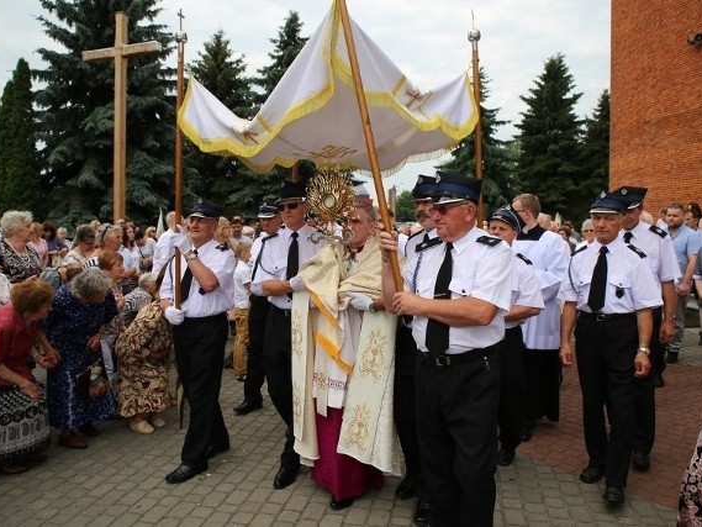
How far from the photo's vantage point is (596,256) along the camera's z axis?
4320 mm

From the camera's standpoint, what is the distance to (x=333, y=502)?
4081 mm

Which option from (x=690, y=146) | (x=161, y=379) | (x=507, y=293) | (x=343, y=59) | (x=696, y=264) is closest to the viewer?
(x=507, y=293)

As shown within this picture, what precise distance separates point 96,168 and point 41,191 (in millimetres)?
2480

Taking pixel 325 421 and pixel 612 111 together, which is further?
pixel 612 111

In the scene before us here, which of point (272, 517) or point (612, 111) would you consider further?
point (612, 111)

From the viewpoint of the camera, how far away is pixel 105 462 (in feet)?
16.3

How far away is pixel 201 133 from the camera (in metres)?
4.43

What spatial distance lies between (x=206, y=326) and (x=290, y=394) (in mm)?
875

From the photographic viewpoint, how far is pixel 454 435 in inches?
125

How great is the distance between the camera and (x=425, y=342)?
10.7 feet

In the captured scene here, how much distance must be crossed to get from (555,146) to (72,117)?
1091 inches

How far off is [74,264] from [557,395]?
513 cm

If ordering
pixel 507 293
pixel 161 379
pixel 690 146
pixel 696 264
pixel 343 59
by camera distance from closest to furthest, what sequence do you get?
1. pixel 507 293
2. pixel 343 59
3. pixel 161 379
4. pixel 696 264
5. pixel 690 146

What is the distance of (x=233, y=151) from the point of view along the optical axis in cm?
429

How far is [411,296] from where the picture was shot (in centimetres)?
321

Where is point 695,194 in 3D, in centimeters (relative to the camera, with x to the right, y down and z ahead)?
(998, -200, 1662)

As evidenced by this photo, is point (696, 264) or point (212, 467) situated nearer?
point (212, 467)

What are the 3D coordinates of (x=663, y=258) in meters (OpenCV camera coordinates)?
(2.60, -0.04, 4.77)

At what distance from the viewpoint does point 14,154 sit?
20.2 metres

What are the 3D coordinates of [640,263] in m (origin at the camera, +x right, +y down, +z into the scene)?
(2.10, 0.00, 4.14)

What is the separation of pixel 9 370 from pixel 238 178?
20.9m

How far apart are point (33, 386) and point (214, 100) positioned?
2.87 metres
